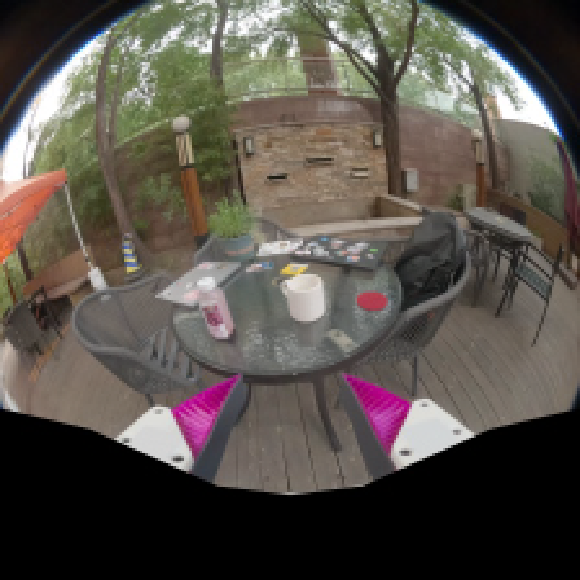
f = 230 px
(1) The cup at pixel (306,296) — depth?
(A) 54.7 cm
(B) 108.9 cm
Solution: (A)
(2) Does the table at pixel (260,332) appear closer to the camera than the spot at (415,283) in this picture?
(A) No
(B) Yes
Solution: (B)
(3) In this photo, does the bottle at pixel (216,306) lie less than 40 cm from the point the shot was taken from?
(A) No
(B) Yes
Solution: (A)
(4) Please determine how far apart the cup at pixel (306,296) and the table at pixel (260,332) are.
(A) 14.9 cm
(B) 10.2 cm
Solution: (A)
